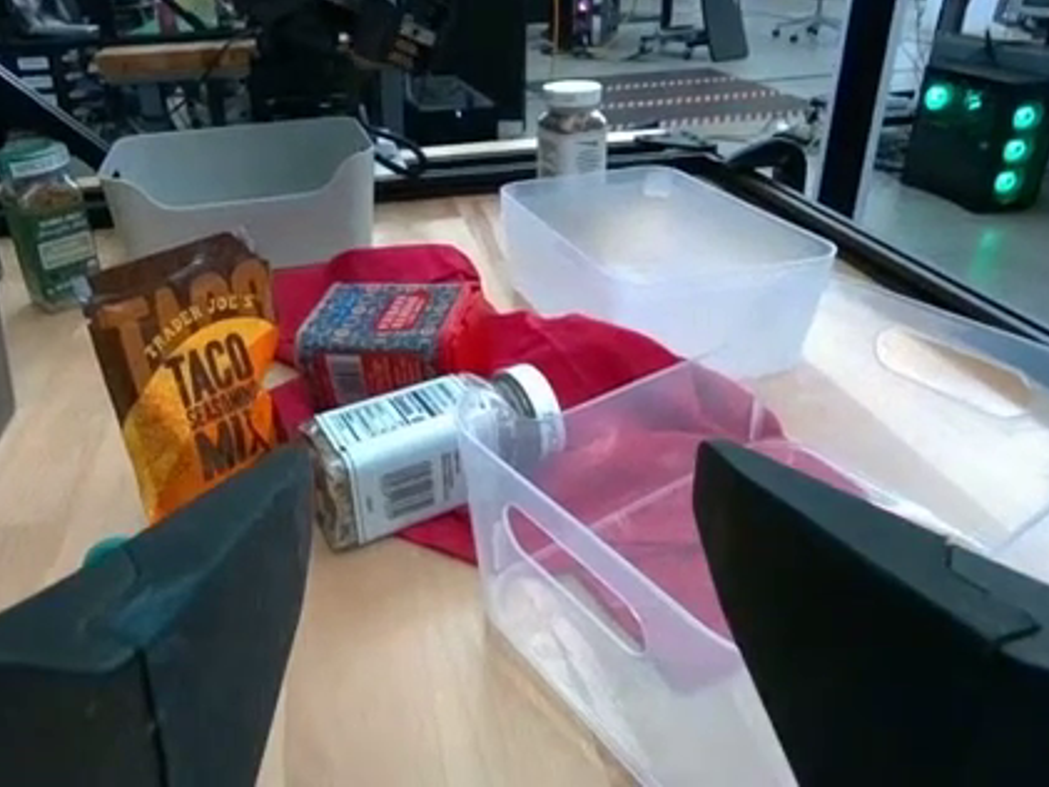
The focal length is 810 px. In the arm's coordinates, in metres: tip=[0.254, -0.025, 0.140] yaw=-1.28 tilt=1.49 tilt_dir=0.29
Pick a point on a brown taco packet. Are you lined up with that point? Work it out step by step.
Brown taco packet: pixel (190, 377)
Spot straight below the gripper: below the picture
Error right in the picture ~ -0.102 m
Error up in the picture ~ 0.168 m
Picture right, in the arm's axes = (cos(yaw), sin(yaw)) = (cos(-1.28), sin(-1.28)) = (0.287, -0.958)
Picture up, in the arm's axes = (-sin(yaw), cos(yaw)) = (0.958, 0.287)
Move = error right * picture right + error up * picture up = -0.102 * (0.287, -0.958) + 0.168 * (0.958, 0.287) = (0.132, 0.146) m
Target = tip + move = (0.254, -0.025) + (0.132, 0.146) = (0.386, 0.121) m
Distance to move = sqrt(0.132**2 + 0.146**2) = 0.197 m
Lined up (within 0.02 m)? 0.197 >= 0.02, so no
